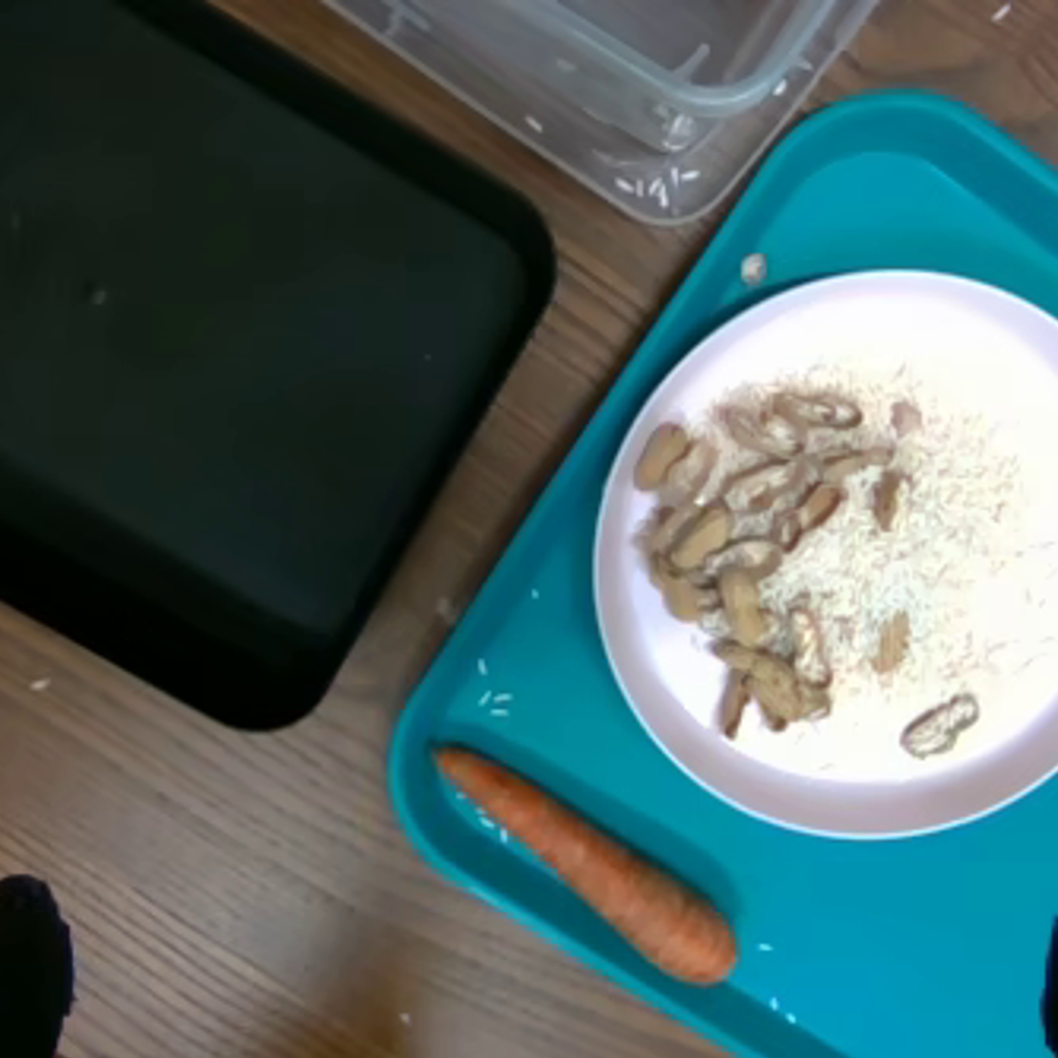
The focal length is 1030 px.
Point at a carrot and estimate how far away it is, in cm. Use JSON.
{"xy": [590, 863], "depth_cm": 35.0}
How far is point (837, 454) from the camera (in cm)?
33.5
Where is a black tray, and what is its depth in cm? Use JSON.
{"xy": [49, 286], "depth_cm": 33.7}
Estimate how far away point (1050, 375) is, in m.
0.334
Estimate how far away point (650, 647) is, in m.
0.352
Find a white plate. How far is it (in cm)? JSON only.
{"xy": [1034, 603], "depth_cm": 34.8}
